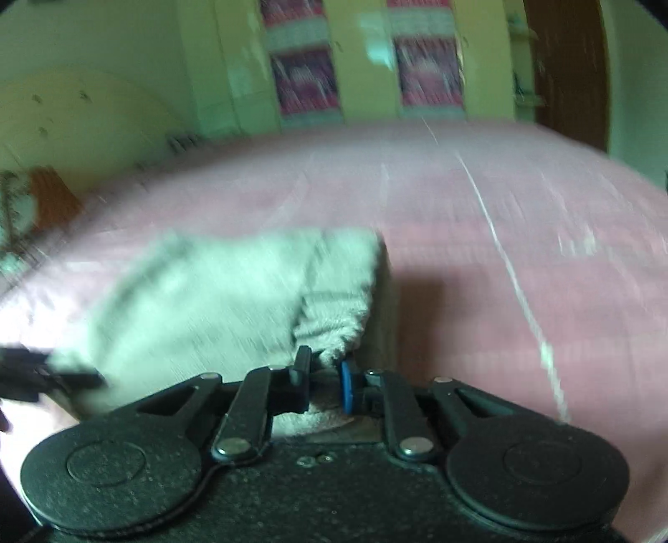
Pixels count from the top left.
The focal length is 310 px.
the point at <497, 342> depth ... 21.4 centimeters
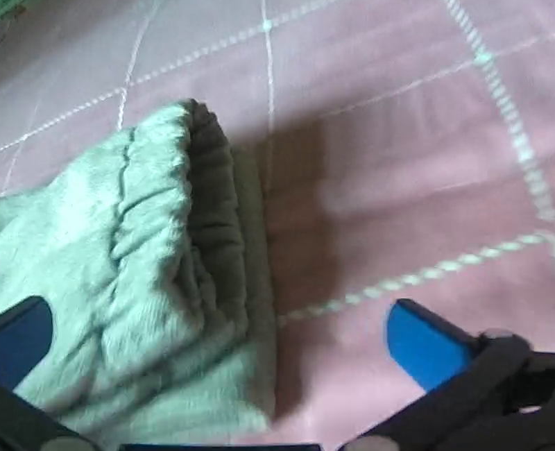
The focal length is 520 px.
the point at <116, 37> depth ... 65.8 centimeters
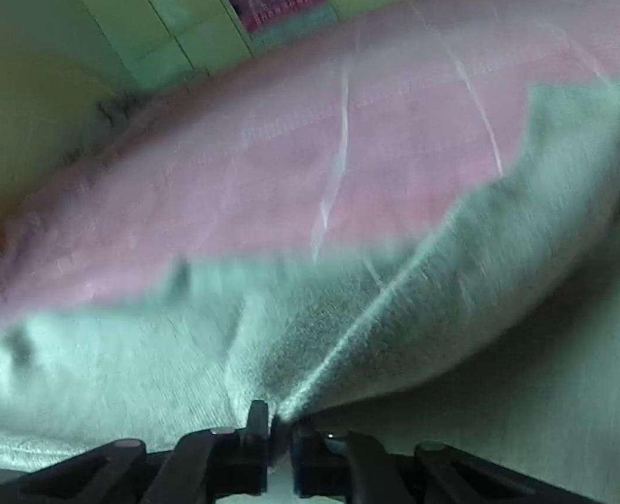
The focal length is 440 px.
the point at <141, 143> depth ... 106.2 centimeters
